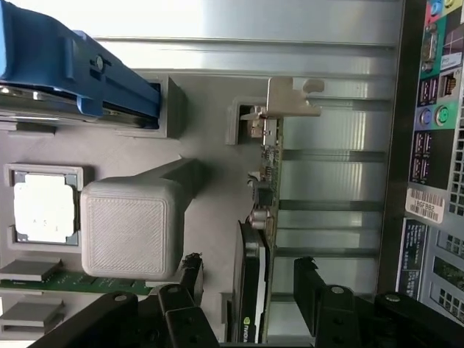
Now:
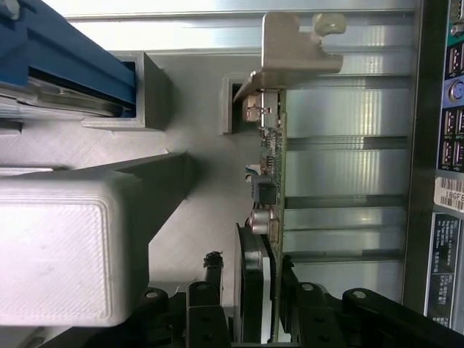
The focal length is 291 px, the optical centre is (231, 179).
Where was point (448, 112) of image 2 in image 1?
[418, 134]
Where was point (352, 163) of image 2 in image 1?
[339, 173]
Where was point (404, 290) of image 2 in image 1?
[377, 284]
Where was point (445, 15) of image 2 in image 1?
[419, 54]
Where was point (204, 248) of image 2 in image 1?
[208, 241]
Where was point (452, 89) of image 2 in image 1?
[422, 115]
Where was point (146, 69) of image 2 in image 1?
[170, 90]
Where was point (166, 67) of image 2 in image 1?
[182, 84]
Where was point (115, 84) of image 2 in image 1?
[146, 104]
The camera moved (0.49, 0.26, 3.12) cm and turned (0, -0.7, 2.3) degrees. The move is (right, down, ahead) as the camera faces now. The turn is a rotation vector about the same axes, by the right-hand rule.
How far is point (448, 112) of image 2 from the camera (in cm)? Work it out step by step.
Match in image 1: (418, 134)
Lens distortion: small
With the camera's turn undone = (418, 134) rotated by (0, 0.7, -2.3) degrees = (421, 126)
Disparity in x = 421 - 448 = -27 px
Pixels from centre = 421 - 231 = 190 px
Depth = (focal length × move right - pixels from centre × move ahead) / disparity = (291 × 0.49 - 190 × 3.12) / (-27) = (142.59 - 592.8) / (-27) = -450.21 / (-27) = 16.7 cm
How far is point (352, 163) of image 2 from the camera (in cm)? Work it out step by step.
Match in image 1: (339, 173)
Lens distortion: small
With the camera's turn undone = (339, 173) rotated by (0, 0.7, -2.3) degrees = (343, 169)
Disparity in x = 343 - 352 = -9 px, too small to triangulate
Depth by eye ≈ 19.4 cm
